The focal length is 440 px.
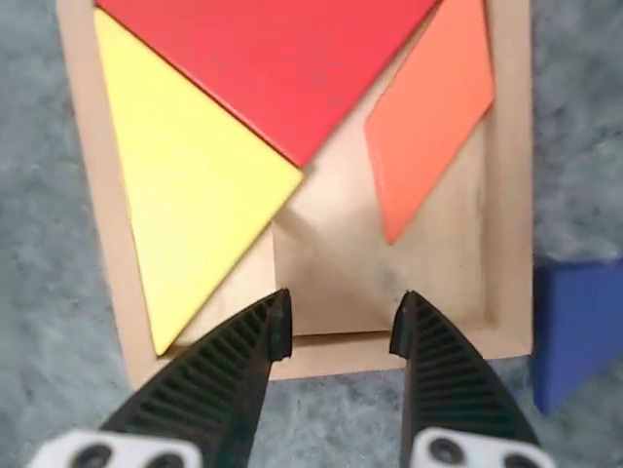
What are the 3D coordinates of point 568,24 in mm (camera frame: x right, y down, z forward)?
(72, -56, 122)

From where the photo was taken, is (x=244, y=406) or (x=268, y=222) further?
(x=268, y=222)

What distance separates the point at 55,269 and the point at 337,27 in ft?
0.39

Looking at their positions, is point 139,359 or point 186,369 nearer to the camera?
point 186,369

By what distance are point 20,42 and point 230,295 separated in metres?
0.10

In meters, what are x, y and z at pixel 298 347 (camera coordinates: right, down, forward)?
(-0.003, 0.037, 0.138)

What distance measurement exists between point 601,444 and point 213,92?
6.68 inches

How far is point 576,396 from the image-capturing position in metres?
0.14

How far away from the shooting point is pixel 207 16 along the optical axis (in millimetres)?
119

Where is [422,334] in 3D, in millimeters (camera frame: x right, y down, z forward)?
(28, 25, 105)

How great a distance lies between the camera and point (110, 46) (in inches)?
4.84

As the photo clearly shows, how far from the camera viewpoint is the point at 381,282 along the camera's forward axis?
0.14m

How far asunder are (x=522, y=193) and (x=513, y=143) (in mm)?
14

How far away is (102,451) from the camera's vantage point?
0.233 ft

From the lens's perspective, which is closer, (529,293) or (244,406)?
(244,406)

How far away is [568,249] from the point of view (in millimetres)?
134

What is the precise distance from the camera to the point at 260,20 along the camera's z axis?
0.389ft

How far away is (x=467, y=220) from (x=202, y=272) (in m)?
0.08

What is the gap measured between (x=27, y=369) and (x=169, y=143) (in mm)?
97

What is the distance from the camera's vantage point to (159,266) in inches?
5.34

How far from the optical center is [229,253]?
13.4cm
